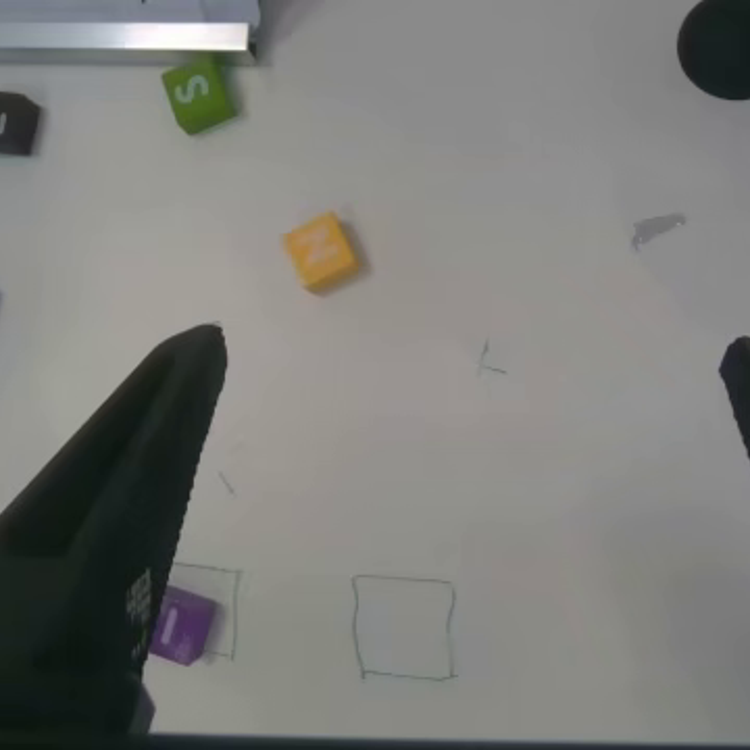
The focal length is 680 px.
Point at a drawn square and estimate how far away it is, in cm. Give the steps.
Position in the image: (405, 605)
Endpoints: (404, 578), (404, 676)
Span in the image = 676 - 578 = 98 px
True span ~ 4.7 cm
Depth = focal length * true span / span in the image = 680 * 4.7 / 98 = 32.6 cm
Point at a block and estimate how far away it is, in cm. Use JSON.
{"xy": [5, 113], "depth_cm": 36.1}
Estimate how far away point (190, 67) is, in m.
0.351
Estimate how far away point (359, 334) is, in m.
0.347
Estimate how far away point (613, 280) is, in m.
0.336
